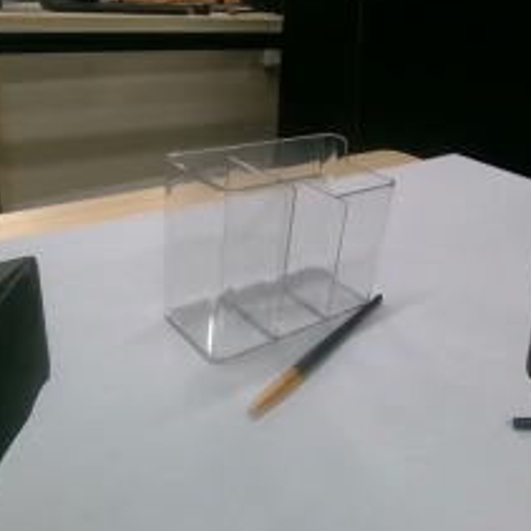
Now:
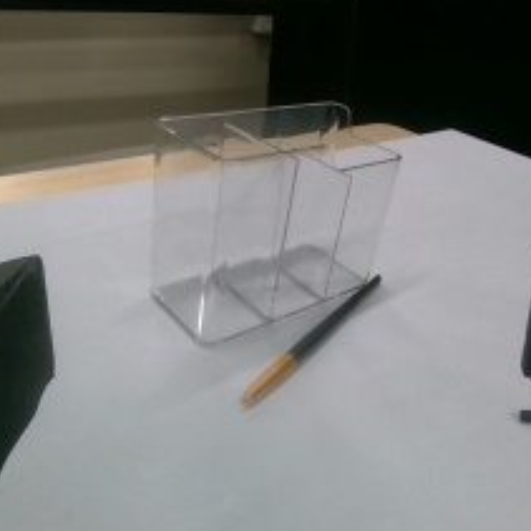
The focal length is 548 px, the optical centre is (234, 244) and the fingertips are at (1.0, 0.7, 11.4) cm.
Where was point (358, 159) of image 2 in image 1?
[355, 186]
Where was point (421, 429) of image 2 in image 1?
[419, 436]
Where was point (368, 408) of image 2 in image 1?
[369, 418]
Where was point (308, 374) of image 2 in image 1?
[311, 387]
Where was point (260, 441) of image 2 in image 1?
[266, 449]
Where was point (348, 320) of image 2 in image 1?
[350, 337]
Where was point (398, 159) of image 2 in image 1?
[393, 185]
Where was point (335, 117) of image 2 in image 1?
[333, 147]
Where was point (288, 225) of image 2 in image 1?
[289, 249]
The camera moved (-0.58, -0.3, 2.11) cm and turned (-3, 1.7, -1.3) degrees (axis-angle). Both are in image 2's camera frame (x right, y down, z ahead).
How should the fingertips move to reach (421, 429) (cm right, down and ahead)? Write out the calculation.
In image 1: (419, 436)
Lens distortion: small
With the camera's turn undone = (419, 436) rotated by (3, -1.7, 1.3) degrees = (394, 407)
Shift in x = 394 - 421 = -27 px
Pixels from centre = 394 - 234 = 160 px
Depth = (focal length · move right - pixels from centre · move ahead) / shift = (548 · (-0.58) - 160 · 2.11) / (-27) = (-317.84 - 337.6) / (-27) = -655.44 / (-27) = 24.3 cm
Right of the camera = (x - centre x) · depth / focal length = (421 - 234) · 24.3 / 548 = 8.3 cm
Down from the camera = (y - centre y) · depth / focal length = (429 - 244) · 24.3 / 548 = 8.2 cm
Offset = (right, down, depth) - fingertips = (8.3, 8.2, 24.3) - (1.0, 0.7, 11.4) = (7.3, 7.5, 12.9) cm
Would the fingertips close on that exact spot? no
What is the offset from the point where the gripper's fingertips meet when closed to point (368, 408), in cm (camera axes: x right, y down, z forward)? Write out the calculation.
In image 1: (369, 418)
Lens distortion: small
With the camera's turn undone = (369, 418) rotated by (3, -1.7, 1.3) degrees = (346, 389)
Shift in x = 346 - 368 = -22 px
Pixels from centre = 346 - 234 = 112 px
Depth = (focal length · move right - pixels from centre · move ahead) / shift = (548 · (-0.58) - 112 · 2.11) / (-22) = (-317.84 - 236.32) / (-22) = -554.16 / (-22) = 25.2 cm
Right of the camera = (x - centre x) · depth / focal length = (368 - 234) · 25.2 / 548 = 6.2 cm
Down from the camera = (y - centre y) · depth / focal length = (408 - 244) · 25.2 / 548 = 7.5 cm
Offset = (right, down, depth) - fingertips = (6.2, 7.5, 25.2) - (1.0, 0.7, 11.4) = (5.2, 6.8, 13.8) cm
Would the fingertips close on that exact spot? no
